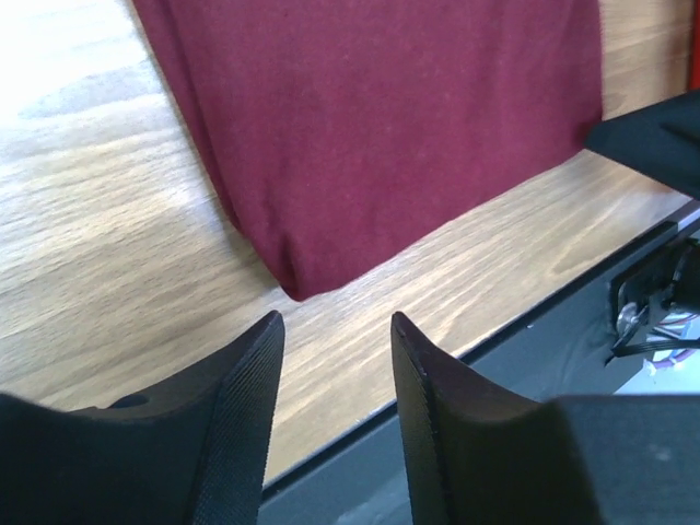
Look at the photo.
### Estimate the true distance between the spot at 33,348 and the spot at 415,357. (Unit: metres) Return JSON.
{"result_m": 0.128}

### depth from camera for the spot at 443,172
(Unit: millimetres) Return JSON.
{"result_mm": 198}

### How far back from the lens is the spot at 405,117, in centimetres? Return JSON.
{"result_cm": 18.2}

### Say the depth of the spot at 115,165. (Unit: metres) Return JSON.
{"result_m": 0.142}

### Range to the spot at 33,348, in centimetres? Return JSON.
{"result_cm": 14.2}

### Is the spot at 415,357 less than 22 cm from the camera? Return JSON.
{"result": true}

